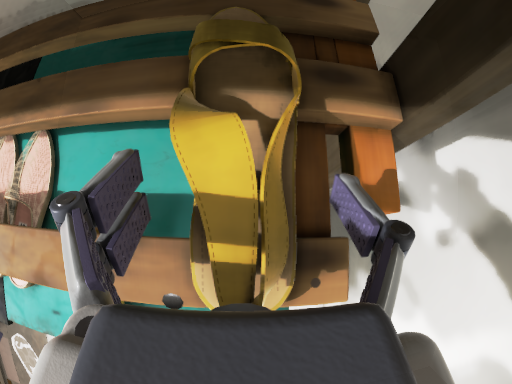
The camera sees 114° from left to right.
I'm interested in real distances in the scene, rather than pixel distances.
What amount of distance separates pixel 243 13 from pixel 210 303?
0.717 feet

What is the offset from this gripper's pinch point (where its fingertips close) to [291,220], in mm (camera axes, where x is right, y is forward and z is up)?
(29, 14, -16)

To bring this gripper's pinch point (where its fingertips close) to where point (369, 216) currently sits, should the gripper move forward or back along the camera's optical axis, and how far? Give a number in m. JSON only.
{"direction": "back", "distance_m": 0.030}

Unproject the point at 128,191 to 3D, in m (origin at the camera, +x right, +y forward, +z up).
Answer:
(-0.061, 0.113, 0.000)

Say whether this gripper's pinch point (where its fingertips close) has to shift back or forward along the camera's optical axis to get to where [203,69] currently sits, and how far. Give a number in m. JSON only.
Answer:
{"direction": "forward", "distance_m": 0.038}

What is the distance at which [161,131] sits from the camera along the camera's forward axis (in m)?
0.334

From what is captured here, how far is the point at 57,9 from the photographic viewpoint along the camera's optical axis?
30.9 centimetres

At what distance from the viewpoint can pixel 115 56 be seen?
352mm

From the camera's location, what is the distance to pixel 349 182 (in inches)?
4.99

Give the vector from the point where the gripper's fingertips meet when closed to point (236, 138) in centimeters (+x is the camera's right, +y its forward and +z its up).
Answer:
(0.0, -1.4, 2.6)

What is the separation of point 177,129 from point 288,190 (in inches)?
2.83

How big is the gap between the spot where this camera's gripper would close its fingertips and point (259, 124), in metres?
0.054

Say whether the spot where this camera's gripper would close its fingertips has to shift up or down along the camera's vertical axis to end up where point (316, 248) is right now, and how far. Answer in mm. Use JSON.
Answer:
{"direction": "down", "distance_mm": 37}

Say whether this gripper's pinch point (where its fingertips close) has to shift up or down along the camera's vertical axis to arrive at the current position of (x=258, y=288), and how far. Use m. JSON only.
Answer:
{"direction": "down", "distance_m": 0.053}

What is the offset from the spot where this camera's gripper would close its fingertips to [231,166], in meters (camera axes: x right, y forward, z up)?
(-0.002, -0.016, 0.012)

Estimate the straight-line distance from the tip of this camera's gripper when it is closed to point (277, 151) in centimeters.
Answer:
3.0

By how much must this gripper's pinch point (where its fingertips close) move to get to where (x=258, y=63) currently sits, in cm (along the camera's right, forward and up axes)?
(1.1, 4.2, 9.6)

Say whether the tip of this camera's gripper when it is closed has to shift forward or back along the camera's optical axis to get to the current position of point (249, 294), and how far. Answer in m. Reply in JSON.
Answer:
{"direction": "back", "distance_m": 0.020}

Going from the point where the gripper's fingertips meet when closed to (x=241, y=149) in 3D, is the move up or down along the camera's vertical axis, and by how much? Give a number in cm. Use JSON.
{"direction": "up", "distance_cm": 2.0}

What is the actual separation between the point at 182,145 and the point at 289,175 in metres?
0.068
